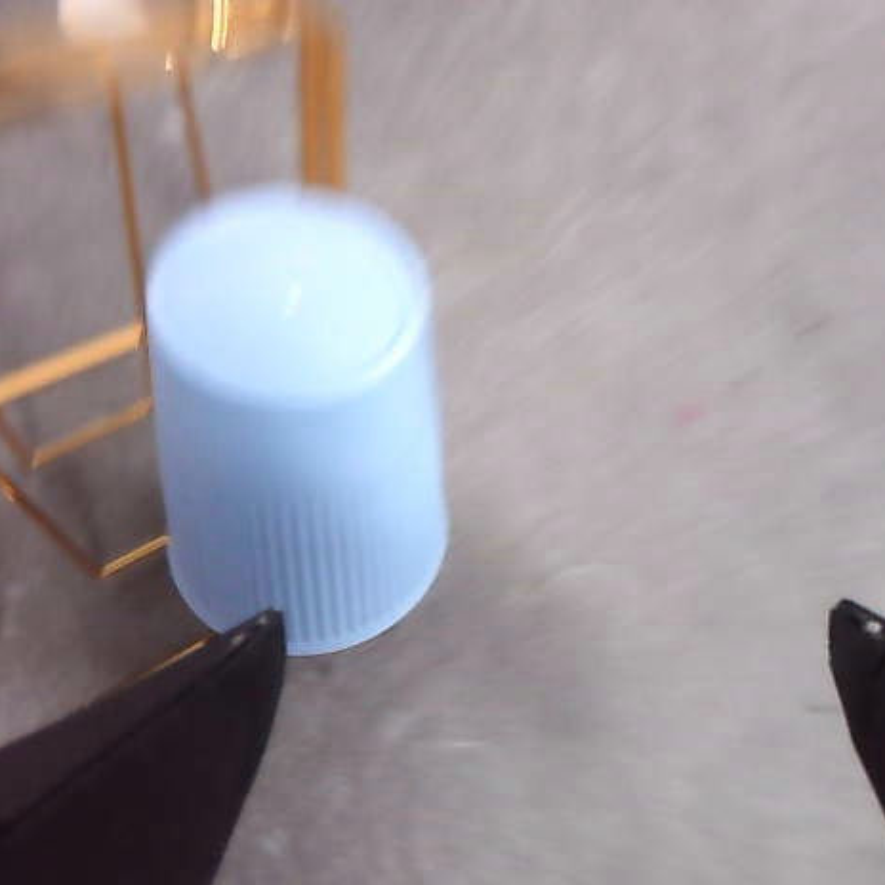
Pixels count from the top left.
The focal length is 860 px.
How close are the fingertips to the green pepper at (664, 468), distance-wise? This image doesn't seem to have a green pepper in it.
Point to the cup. (300, 409)
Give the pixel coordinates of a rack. (88, 357)
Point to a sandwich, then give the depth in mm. I can't tell, because I don't see any sandwich.
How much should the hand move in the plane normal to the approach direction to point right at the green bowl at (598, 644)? I can't see the green bowl here.
